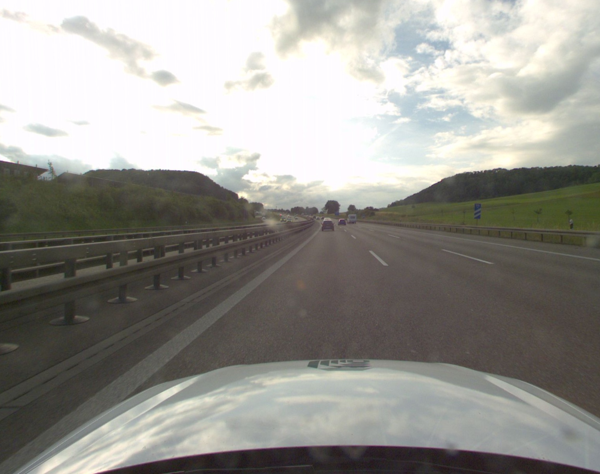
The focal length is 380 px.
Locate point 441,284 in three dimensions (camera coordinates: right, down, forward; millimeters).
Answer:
(3363, 1099, 8675)

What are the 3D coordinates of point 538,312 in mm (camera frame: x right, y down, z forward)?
(3905, 1220, 5917)

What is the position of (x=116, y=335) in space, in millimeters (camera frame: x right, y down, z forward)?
(-2486, 1329, 5552)

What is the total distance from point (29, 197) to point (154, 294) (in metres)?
38.9

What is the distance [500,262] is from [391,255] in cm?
471

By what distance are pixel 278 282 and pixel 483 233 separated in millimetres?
28642

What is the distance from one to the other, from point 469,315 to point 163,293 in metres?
6.15

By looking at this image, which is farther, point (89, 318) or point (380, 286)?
point (380, 286)

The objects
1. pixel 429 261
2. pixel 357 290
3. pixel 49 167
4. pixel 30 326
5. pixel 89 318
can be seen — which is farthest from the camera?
pixel 49 167

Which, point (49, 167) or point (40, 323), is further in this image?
point (49, 167)

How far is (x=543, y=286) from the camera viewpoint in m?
8.12

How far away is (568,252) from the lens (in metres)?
15.8

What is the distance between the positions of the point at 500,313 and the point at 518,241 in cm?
2056

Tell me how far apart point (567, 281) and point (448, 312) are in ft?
15.6

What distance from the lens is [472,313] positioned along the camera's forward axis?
599 cm

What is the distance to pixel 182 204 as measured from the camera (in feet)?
242

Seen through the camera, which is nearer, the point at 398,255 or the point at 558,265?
the point at 558,265

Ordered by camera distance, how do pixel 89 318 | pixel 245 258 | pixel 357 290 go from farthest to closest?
pixel 245 258 → pixel 357 290 → pixel 89 318

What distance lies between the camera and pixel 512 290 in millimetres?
7873

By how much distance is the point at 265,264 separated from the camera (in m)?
13.9

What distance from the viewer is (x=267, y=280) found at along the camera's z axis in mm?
10243

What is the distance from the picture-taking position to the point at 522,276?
31.2 ft

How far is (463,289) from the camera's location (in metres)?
8.09
